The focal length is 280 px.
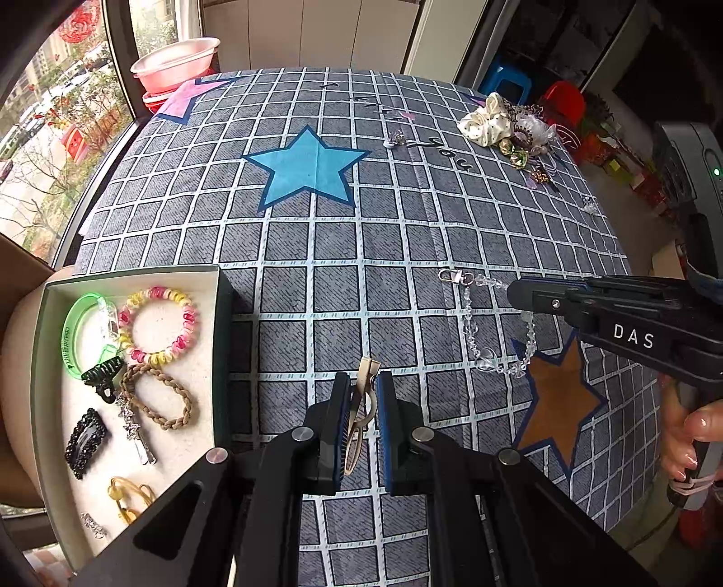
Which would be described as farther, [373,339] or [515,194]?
[515,194]

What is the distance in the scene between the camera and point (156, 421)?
14.2cm

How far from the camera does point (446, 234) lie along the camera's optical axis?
24.0 centimetres

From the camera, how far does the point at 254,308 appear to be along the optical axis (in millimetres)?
192

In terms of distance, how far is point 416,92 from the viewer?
347 mm

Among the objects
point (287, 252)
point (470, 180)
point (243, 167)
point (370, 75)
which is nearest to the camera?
point (287, 252)

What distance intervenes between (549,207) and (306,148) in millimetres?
313

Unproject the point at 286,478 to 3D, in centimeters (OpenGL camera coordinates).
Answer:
(-2.0, -4.4, -6.1)

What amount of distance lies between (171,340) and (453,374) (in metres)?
0.21

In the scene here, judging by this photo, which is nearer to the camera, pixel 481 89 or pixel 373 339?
pixel 373 339

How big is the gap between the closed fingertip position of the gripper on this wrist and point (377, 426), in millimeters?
65

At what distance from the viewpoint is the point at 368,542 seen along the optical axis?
0.480 feet

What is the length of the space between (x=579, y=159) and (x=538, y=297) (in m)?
1.80

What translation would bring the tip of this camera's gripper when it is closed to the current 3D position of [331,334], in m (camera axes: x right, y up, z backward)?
(-0.023, 0.017, -0.065)

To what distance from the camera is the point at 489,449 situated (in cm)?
18.1

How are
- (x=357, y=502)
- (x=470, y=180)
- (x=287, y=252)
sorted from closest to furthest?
1. (x=357, y=502)
2. (x=287, y=252)
3. (x=470, y=180)

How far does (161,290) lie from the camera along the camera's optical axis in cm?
17.1

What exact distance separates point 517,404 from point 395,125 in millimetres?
337

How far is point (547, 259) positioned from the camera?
26.0cm

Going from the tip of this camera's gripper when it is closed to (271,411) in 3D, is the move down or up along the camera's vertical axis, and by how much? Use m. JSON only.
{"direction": "down", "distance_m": 0.033}

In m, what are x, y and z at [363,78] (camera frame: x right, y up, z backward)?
(-0.001, 0.380, -0.345)

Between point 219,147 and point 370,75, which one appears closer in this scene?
point 219,147

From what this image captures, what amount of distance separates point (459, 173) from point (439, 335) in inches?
7.78

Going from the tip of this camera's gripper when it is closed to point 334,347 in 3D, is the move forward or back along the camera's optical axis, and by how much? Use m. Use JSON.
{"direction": "forward", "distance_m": 0.062}

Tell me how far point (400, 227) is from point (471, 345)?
11.7 centimetres

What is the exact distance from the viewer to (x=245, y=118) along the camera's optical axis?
0.868 feet

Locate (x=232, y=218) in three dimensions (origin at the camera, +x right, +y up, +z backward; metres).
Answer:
(-0.115, 0.079, -0.213)
